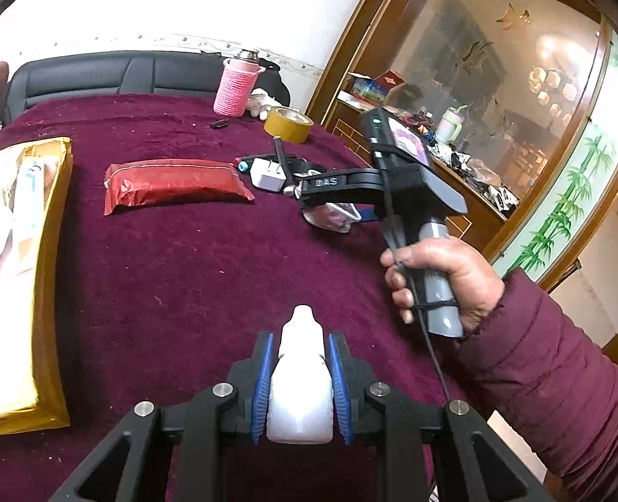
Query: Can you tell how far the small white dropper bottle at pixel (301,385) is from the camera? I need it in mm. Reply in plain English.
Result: The picture puts the small white dropper bottle at pixel (301,385) at a depth of 87 millimetres.
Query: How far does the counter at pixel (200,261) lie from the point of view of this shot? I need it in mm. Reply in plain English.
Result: In this image, the depth of the counter at pixel (200,261) is roughly 207 millimetres.
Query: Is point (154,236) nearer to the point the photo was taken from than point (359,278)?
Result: Yes
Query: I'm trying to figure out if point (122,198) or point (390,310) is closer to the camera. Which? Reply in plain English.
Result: Measured from the camera, the closer of point (122,198) and point (390,310) is point (122,198).
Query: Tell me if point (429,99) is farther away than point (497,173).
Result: Yes
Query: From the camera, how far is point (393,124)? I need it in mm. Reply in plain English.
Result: Measured from the camera, point (393,124) is 223 millimetres away.
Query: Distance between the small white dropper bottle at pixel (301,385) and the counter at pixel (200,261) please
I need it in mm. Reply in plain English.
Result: The actual distance between the small white dropper bottle at pixel (301,385) and the counter at pixel (200,261) is close to 155 millimetres.
